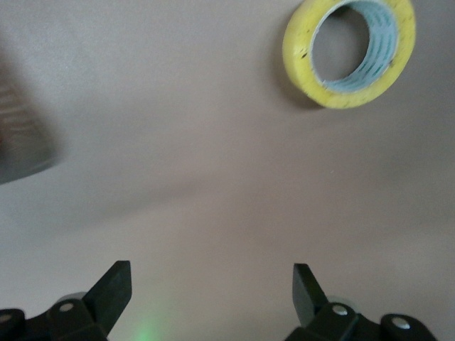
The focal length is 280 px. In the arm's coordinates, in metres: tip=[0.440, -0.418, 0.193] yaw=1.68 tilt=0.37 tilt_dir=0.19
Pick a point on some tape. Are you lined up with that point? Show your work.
Tape: at (389, 18)
Where the gripper would land: (215, 153)
Gap right in the picture: about 0.163 m
Gap up in the picture: about 0.143 m
Picture right, in the arm's axes = (cos(yaw), sin(yaw)) = (cos(1.68), sin(1.68)) = (-0.109, 0.994)
Picture up, in the arm's axes = (-sin(yaw), cos(yaw)) = (-0.994, -0.109)
Move = gap right * picture right + gap up * picture up = 0.163 * (-0.109, 0.994) + 0.143 * (-0.994, -0.109) = (-0.160, 0.146) m
Goal = tip + move = (0.440, -0.418) + (-0.160, 0.146) = (0.280, -0.272) m
Length of the move = sqrt((-0.160)^2 + 0.146^2) = 0.217 m
Lined up (within 0.02 m)? 0.217 >= 0.02, so no
